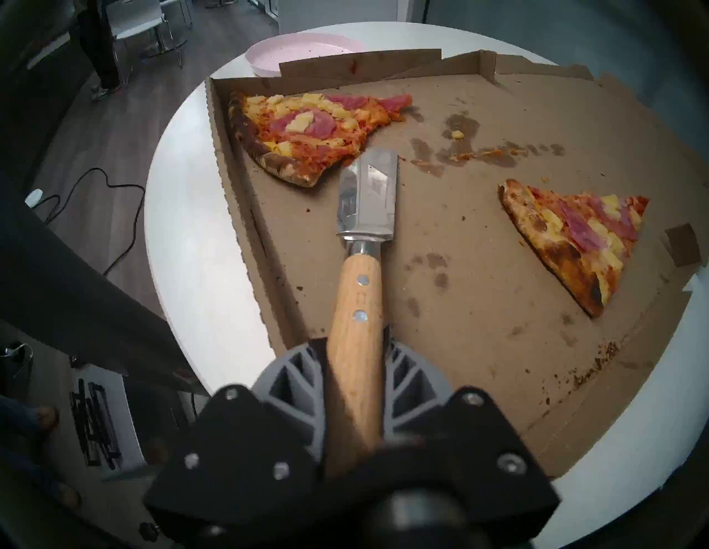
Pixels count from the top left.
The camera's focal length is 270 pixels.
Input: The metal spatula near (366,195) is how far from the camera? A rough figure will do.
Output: 19 cm
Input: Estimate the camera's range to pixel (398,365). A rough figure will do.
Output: 9 cm
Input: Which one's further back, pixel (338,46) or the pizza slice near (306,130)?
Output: pixel (338,46)
